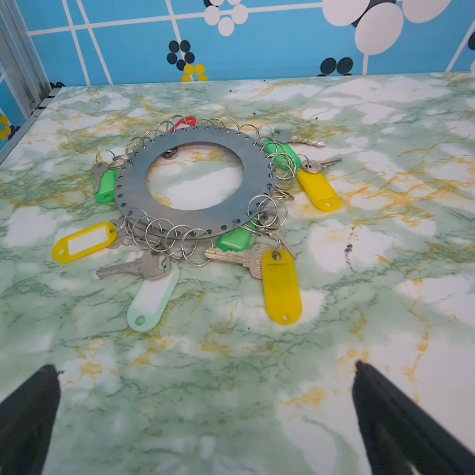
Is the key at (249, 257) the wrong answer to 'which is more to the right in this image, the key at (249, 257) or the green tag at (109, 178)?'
no
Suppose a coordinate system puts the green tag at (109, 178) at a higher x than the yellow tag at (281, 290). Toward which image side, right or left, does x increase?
left
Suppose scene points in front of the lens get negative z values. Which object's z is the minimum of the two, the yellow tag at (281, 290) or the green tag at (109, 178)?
the green tag
